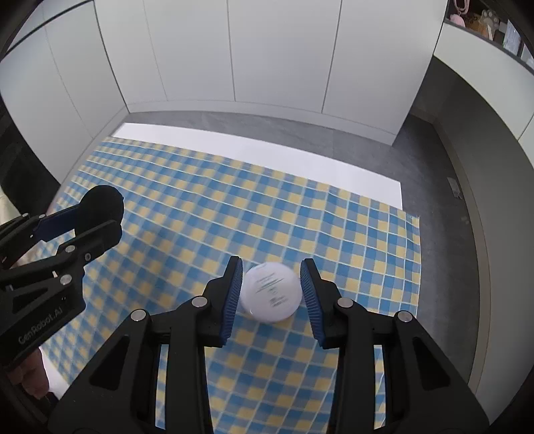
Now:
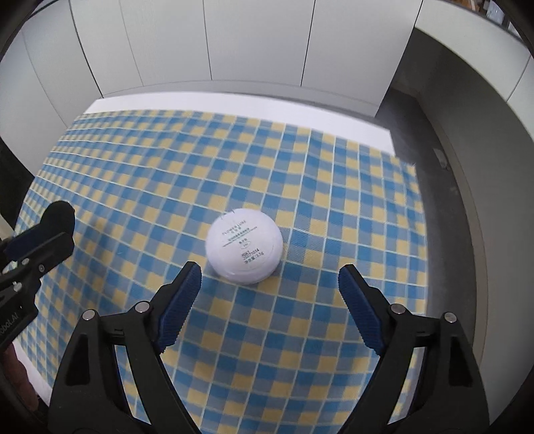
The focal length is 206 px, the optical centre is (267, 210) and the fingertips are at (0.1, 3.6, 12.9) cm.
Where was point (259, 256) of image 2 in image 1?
[283, 302]
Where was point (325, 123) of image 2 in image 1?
[342, 177]
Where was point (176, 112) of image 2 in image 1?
[207, 155]
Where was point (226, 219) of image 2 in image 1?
[260, 269]
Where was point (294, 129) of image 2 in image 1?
[314, 184]
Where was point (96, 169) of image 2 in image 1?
[131, 203]
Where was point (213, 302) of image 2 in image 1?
[239, 332]
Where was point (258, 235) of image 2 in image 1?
[284, 285]
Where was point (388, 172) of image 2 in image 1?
[394, 227]
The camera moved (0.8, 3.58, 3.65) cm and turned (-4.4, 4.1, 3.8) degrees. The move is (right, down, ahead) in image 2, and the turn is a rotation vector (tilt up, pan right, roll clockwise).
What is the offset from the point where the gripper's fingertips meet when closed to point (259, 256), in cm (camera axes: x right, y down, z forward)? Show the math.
Same point in image 1: (283, 302)
Lens distortion: too large to triangulate
Depth ≈ 13.5 cm
Right of the camera = (x - centre x) · depth / focal length = (259 - 267) · 13.5 / 206 = -0.5 cm
Down from the camera = (y - centre y) · depth / focal length = (256 - 210) · 13.5 / 206 = 3.0 cm
Offset = (right, down, depth) - fingertips = (-0.5, 3.0, 13.5) - (0.1, 3.6, 12.9) = (-0.6, -0.6, 0.6) cm
If I closed now, would that point be between the fingertips? maybe
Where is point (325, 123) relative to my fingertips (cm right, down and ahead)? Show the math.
Same point in image 1: (342, 177)
Lens distortion: too large to triangulate
Depth ≈ 22.7 cm
Right of the camera ≈ 7.0 cm
Down from the camera ≈ -10.6 cm
Offset = (right, down, depth) - fingertips = (7.0, -10.6, 22.7) - (0.1, 3.6, 12.9) = (6.9, -14.2, 9.8) cm
If I closed now, would that point be between the fingertips? no
